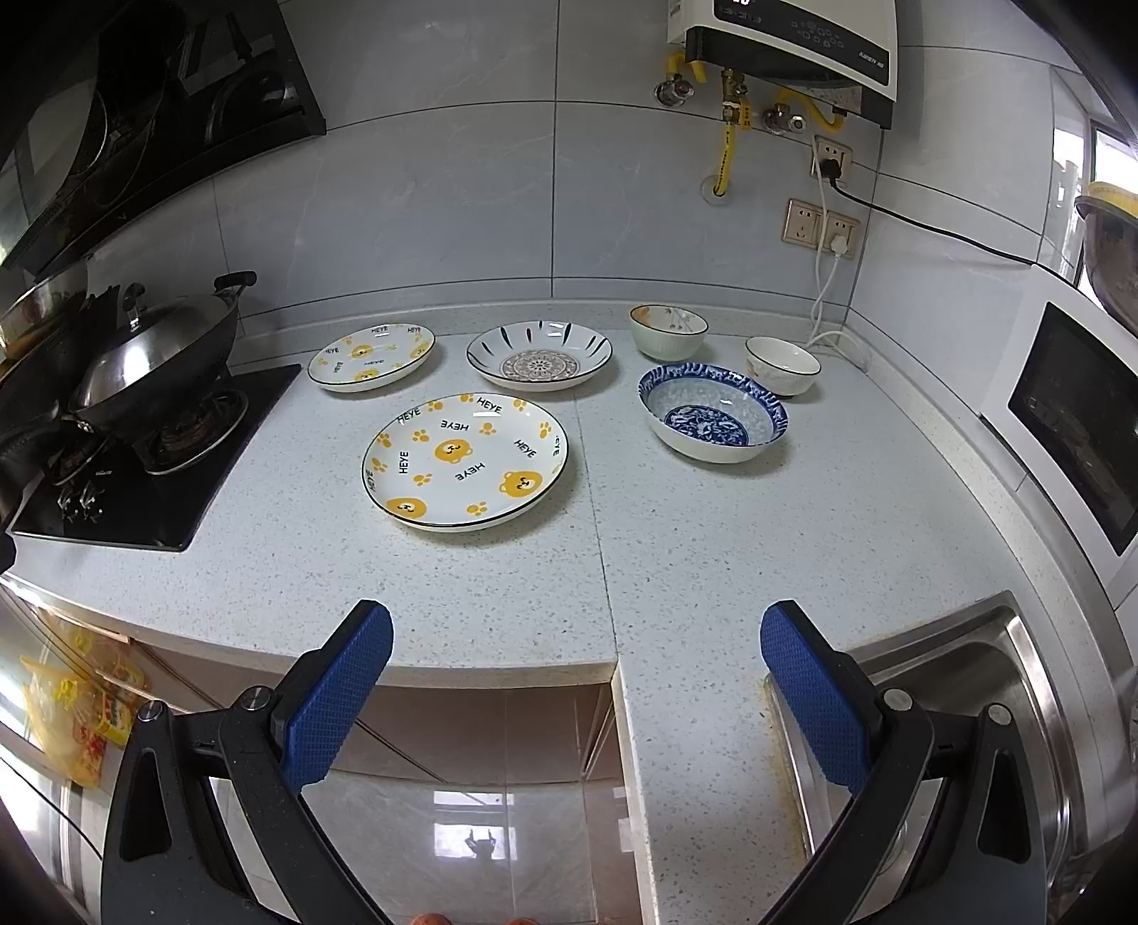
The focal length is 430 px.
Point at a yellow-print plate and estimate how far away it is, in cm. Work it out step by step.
Pixel: (460, 464)
Endpoints: (362, 479), (567, 446)
Apparent span = sqrt((567 - 362)^2 + (479 - 446)^2) = 208 px
Physical span: about 19.8 cm
Distance = focal length * physical span / apparent span = 430 * 19.8 / 208 = 40.9 cm
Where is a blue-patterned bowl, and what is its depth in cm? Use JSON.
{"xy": [709, 413], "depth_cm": 48.2}
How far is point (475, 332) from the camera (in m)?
0.68
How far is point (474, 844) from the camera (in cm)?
70.6
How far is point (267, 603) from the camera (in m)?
0.29
